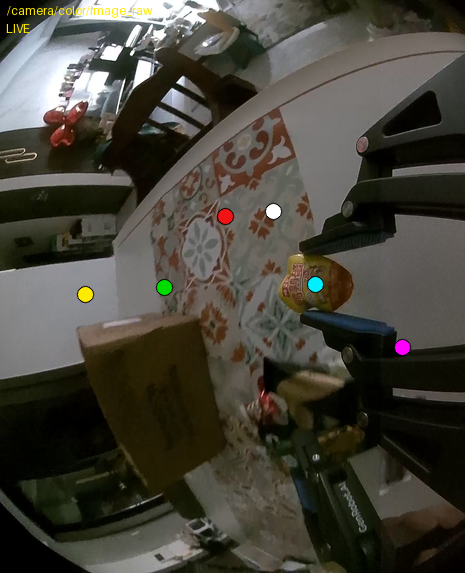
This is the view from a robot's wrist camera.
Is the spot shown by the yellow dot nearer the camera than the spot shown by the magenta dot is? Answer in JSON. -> {"estimate": false}
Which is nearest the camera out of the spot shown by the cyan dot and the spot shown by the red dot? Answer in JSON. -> {"estimate": "spot shown by the cyan dot"}
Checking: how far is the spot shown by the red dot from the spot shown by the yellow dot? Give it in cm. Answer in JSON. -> {"estimate_cm": 124.7}
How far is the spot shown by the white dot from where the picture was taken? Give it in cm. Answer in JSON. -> {"estimate_cm": 17.8}
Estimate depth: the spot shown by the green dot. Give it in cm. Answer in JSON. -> {"estimate_cm": 33.3}
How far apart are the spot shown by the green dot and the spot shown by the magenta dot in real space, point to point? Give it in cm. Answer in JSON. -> {"estimate_cm": 32.1}
